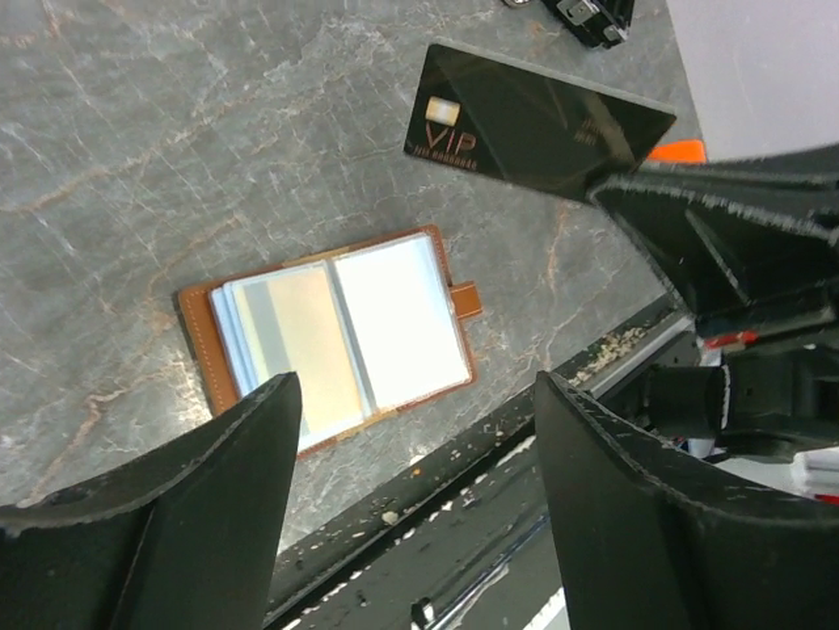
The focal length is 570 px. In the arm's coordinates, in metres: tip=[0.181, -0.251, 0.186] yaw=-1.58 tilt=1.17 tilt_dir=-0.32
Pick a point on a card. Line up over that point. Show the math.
Card: at (525, 127)
Spot straight below the gripper: (219, 406)
Gap right in the picture ≈ 0.050 m
Gap up in the picture ≈ 0.093 m
Picture right, in the arm's axes = (cos(yaw), sin(yaw)) = (cos(-1.58), sin(-1.58)) = (-0.009, -1.000)
Picture up, in the arm's axes = (-sin(yaw), cos(yaw)) = (1.000, -0.009)
Move = gap right × picture right + gap up × picture up = 0.050 × (-0.009, -1.000) + 0.093 × (1.000, -0.009) = (0.093, -0.051) m
Target = tip + move = (0.181, -0.251) + (0.093, -0.051) = (0.274, -0.302) m
Length of the move = √(0.093² + (-0.051)²) = 0.106 m
Lined up before the move (within 0.02 m)? 0.106 ≥ 0.02, so no
